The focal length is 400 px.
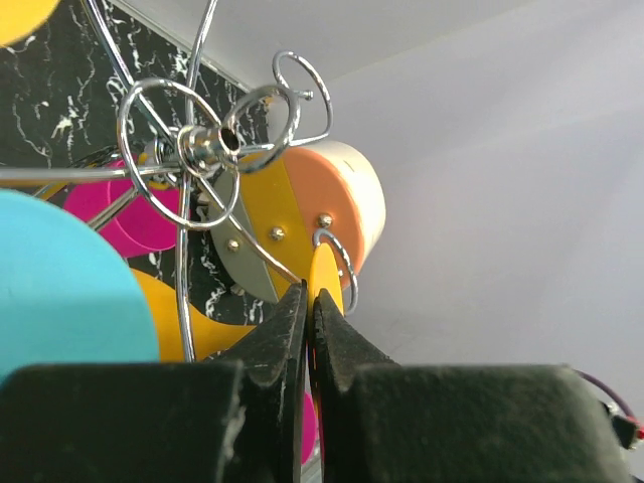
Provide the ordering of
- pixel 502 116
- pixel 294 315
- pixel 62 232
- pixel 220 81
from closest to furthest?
pixel 62 232
pixel 294 315
pixel 502 116
pixel 220 81

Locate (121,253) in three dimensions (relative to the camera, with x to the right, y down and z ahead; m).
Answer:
(-0.160, 0.007, 0.323)

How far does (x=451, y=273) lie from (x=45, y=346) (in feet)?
2.304

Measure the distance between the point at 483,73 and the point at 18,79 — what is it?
2.325ft

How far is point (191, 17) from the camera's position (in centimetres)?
64.2

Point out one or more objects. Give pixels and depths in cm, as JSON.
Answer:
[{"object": "rack", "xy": [216, 141], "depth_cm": 13.3}]

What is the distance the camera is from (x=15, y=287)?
7.2 centimetres

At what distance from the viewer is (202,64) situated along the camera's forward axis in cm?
70.9

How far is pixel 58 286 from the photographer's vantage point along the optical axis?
79 millimetres

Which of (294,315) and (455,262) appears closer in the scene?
(294,315)

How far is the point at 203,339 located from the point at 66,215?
0.315 ft

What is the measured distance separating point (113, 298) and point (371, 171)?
0.568 meters

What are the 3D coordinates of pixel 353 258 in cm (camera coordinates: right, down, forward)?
(5.3, 1.9, 53.5)

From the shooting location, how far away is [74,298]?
82 millimetres

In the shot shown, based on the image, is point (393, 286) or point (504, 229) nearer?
point (504, 229)

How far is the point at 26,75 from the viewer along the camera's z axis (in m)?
0.418

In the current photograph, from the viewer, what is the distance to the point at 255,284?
0.602 metres

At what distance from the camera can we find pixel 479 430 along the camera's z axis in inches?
1.19
